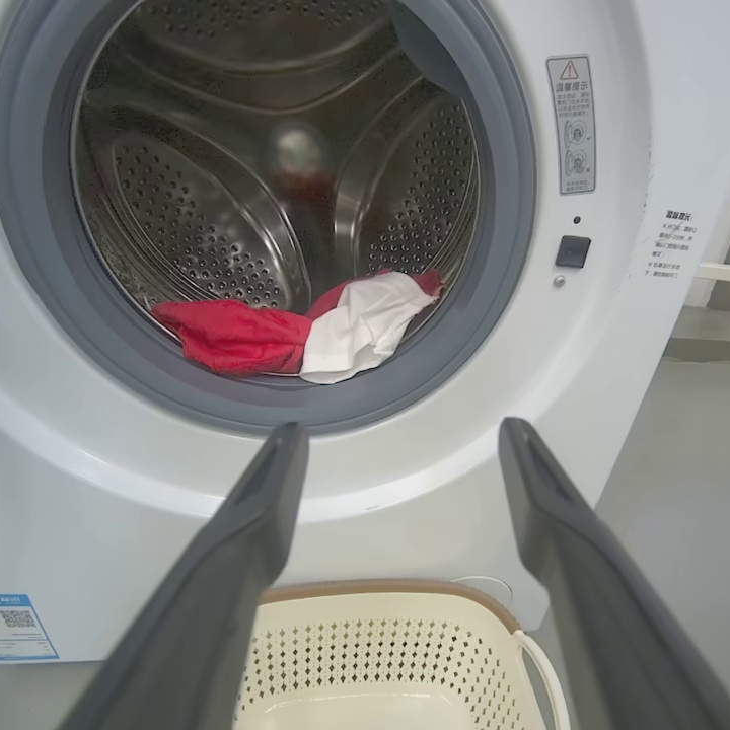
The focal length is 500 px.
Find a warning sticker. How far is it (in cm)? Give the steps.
Location: (570, 67)
Endpoints: (567, 57), (581, 192)
Size in pixels = √((581 - 567)² + (192 - 57)²) = 136 px
Real size ≈ 7.9 cm
Distance from the camera = focal length × real size / size in pixels = 500 × 7.9 / 136 = 29.0 cm
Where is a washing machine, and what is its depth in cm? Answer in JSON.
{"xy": [52, 163], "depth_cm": 28.6}
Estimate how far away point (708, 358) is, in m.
1.328
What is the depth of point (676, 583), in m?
0.696
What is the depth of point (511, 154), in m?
0.304
